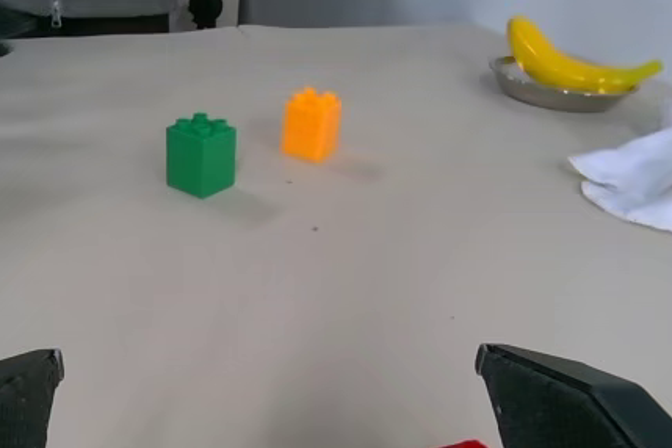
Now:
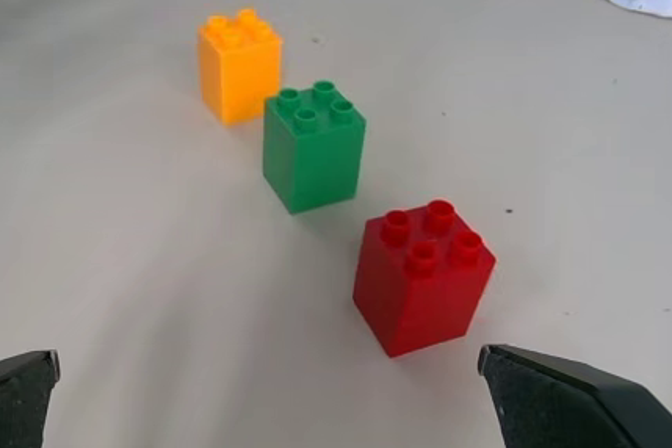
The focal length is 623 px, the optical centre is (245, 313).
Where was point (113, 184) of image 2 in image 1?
[88, 377]
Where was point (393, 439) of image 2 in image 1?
out of view
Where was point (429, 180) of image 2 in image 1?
[444, 394]
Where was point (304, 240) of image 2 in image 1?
out of view
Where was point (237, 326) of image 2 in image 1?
out of view
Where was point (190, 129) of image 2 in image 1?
[180, 318]
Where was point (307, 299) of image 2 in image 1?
out of view
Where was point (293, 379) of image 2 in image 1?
out of view
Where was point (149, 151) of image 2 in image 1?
[133, 340]
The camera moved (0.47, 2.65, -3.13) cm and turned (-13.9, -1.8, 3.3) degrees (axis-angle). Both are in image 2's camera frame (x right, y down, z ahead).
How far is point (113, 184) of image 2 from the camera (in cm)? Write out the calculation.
Same point in image 1: (88, 377)
Lens distortion: small
With the camera's turn undone = (88, 377) rotated by (13.9, 1.8, -3.3) degrees = (108, 234)
Parallax in y = 234 - 184 = 50 px
Pixels from centre = 234 - 313 = -79 px
Depth = (focal length * move down - pixels from centre * move ahead) / parallax = (623 * 2.65 - (-79) * (-3.13)) / 50 = (1650.95 - 247.27) / 50 = 1403.68 / 50 = 28.1 cm
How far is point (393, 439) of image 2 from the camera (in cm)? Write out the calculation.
Same point in image 1: out of view, so can't triangulate
Depth by eye ≈ 18.7 cm
